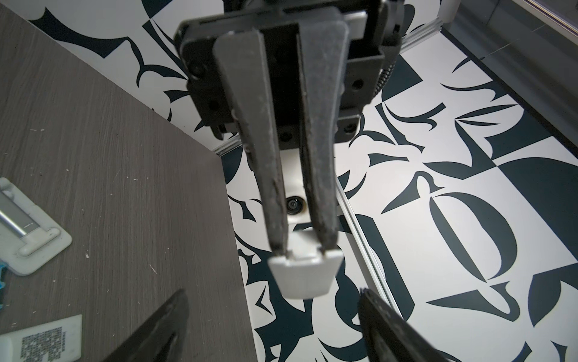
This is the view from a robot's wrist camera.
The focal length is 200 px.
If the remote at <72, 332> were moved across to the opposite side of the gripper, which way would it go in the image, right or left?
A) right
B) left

A

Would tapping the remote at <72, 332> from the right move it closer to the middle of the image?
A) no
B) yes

A

